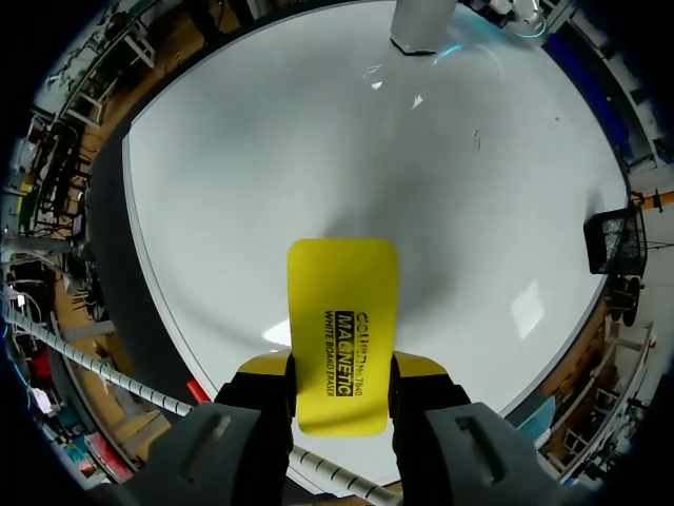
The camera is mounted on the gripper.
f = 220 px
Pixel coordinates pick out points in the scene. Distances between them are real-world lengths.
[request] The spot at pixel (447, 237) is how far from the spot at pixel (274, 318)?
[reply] 14.6 cm
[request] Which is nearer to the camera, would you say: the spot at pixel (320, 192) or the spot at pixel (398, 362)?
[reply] the spot at pixel (398, 362)
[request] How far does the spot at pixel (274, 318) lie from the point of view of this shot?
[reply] 15.7 cm
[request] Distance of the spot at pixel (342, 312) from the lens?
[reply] 8.9 cm
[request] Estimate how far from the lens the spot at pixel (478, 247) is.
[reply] 15.7 cm
